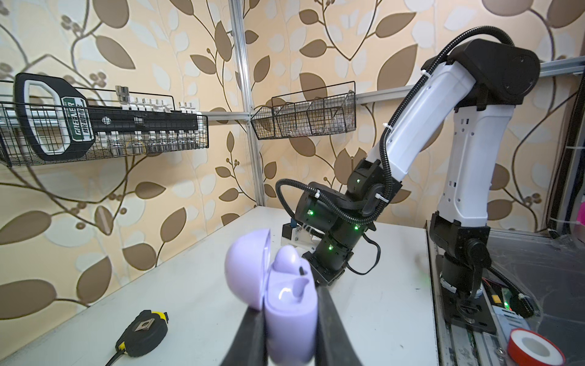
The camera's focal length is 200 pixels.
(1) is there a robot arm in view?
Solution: Yes, on the right.
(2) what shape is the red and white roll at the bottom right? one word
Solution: Ring
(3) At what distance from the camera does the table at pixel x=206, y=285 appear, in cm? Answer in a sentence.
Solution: The camera is separated from the table at pixel x=206, y=285 by 51.6 centimeters.
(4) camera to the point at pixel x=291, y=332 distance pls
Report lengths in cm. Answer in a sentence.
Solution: From the lens, the point at pixel x=291, y=332 is about 6.2 centimeters away.
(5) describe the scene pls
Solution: A white and black robot arm stands at the right of a white tabletop, with a black tape measure lying at the lower left. Behind it, wire baskets hang on walls covered in leaf-patterned paper, the left one holding tools. Pale lavender gripper fingertips are in the foreground.
